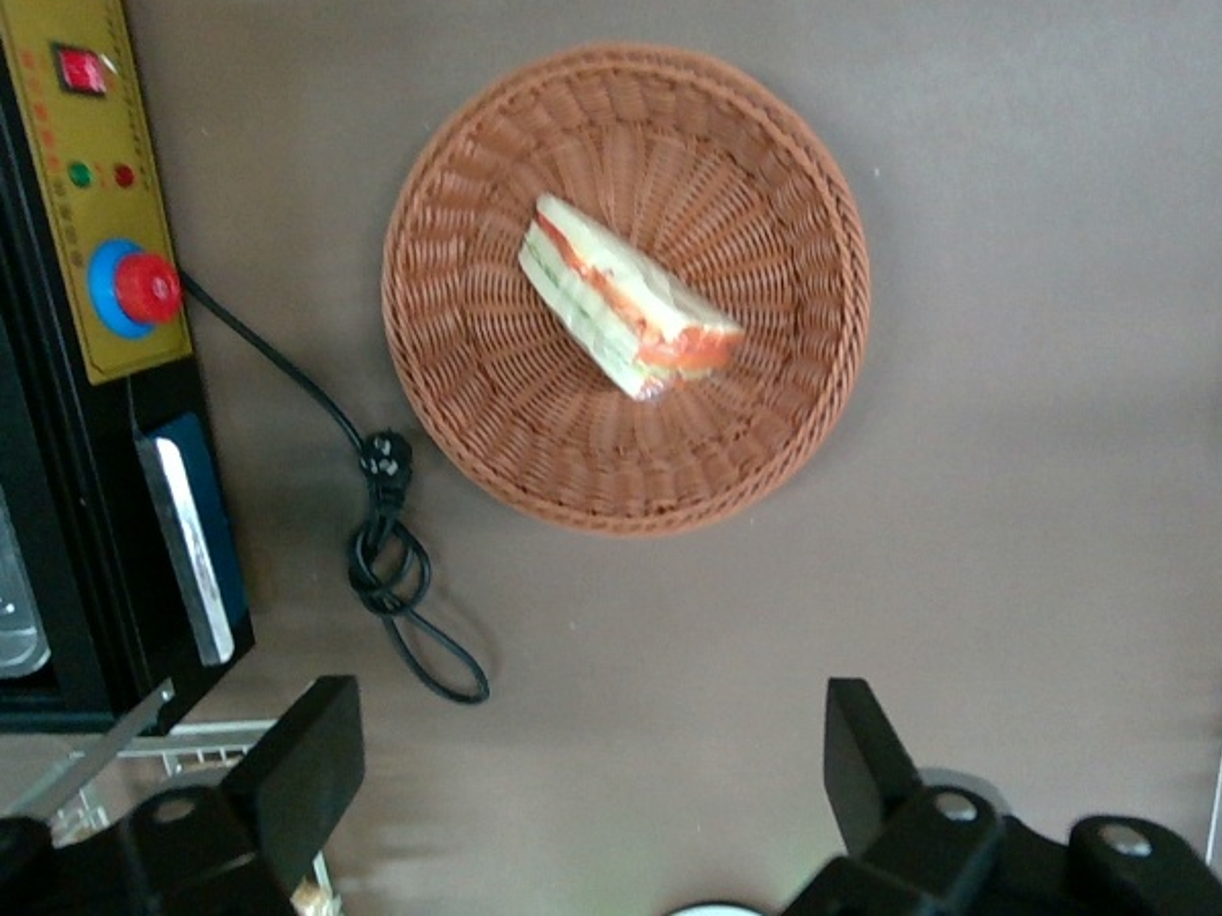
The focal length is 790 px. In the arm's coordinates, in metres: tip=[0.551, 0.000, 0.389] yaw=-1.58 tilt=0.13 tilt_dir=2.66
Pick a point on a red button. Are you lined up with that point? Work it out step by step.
Red button: pixel (123, 284)
Spot straight below the gripper: (669, 356)
Gap right in the picture ≈ -0.313 m
Gap up in the picture ≈ 0.058 m
Picture right, in the arm's axes = (cos(yaw), sin(yaw)) = (cos(-1.58), sin(-1.58)) = (-0.009, -1.000)
Picture up, in the arm's axes = (-sin(yaw), cos(yaw)) = (1.000, -0.009)
Move = gap right × picture right + gap up × picture up = -0.313 × (-0.009, -1.000) + 0.058 × (1.000, -0.009) = (0.061, 0.312) m
Target = tip + move = (0.551, 0.000) + (0.061, 0.312) = (0.612, 0.312) m
Length of the move = √(0.061² + 0.312²) = 0.318 m
Lined up (within 0.02 m)? 0.318 ≥ 0.02, so no
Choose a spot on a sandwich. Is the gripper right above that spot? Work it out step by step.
Sandwich: pixel (623, 304)
Spot straight below the gripper: (669, 356)
Gap right in the picture ≈ -0.020 m
Gap up in the picture ≈ 0.047 m
Picture right, in the arm's axes = (cos(yaw), sin(yaw)) = (cos(-1.58), sin(-1.58)) = (-0.009, -1.000)
Picture up, in the arm's axes = (-sin(yaw), cos(yaw)) = (1.000, -0.009)
Move = gap right × picture right + gap up × picture up = -0.020 × (-0.009, -1.000) + 0.047 × (1.000, -0.009) = (0.047, 0.020) m
Target = tip + move = (0.551, 0.000) + (0.047, 0.020) = (0.598, 0.020) m
Length of the move = √(0.047² + 0.020²) = 0.051 m
Lined up (within 0.02 m)? 0.051 ≥ 0.02, so no
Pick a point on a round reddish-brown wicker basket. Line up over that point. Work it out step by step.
Round reddish-brown wicker basket: pixel (460, 429)
Spot straight below the gripper: (669, 356)
Gap right in the picture ≈ -0.134 m
Gap up in the picture ≈ -0.039 m
Picture right, in the arm's axes = (cos(yaw), sin(yaw)) = (cos(-1.58), sin(-1.58)) = (-0.009, -1.000)
Picture up, in the arm's axes = (-sin(yaw), cos(yaw)) = (1.000, -0.009)
Move = gap right × picture right + gap up × picture up = -0.134 × (-0.009, -1.000) + (-0.039) × (1.000, -0.009) = (-0.038, 0.134) m
Target = tip + move = (0.551, 0.000) + (-0.038, 0.134) = (0.513, 0.134) m
Length of the move = √((-0.038)² + 0.134²) = 0.139 m
Lined up to begin with (within 0.02 m)? 0.139 ≥ 0.02, so no
